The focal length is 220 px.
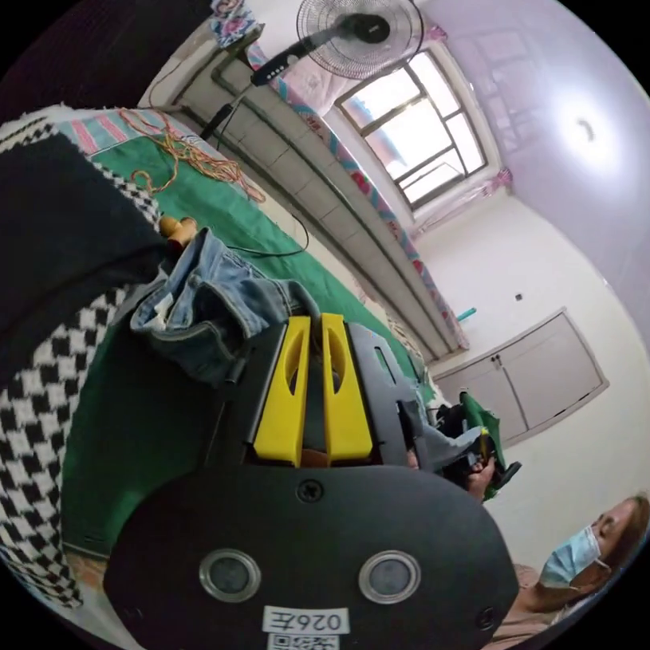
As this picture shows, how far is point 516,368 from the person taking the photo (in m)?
2.118

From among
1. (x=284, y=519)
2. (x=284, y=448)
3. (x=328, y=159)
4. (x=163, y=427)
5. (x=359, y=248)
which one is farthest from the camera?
(x=359, y=248)

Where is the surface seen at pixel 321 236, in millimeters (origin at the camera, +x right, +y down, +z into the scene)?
(-19, -582, 1416)

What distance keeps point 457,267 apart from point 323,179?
2.938 m

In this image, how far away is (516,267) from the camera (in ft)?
8.303

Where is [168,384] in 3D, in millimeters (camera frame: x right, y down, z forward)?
(-193, 75, 234)

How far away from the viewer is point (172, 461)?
0.650ft

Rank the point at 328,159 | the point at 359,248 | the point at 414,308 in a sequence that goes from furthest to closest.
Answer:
the point at 414,308, the point at 359,248, the point at 328,159

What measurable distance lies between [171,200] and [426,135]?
12.886 feet

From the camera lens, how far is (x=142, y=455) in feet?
0.572

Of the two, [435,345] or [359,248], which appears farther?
[435,345]

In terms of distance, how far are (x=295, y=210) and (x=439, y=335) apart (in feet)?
6.819

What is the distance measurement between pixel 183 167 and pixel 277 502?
0.644 m

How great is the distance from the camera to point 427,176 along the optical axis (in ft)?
10.118

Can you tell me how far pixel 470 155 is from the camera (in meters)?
2.658

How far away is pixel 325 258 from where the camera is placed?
2.872ft

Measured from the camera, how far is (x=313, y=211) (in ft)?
4.342

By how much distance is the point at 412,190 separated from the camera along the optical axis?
327.4 cm

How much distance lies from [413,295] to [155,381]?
77.56 inches

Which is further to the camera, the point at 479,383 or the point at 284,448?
the point at 479,383

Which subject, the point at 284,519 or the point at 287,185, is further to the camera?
the point at 287,185

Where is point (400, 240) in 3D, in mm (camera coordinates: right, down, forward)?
(540, -595, 1481)

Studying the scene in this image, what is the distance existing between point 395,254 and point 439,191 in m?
2.884
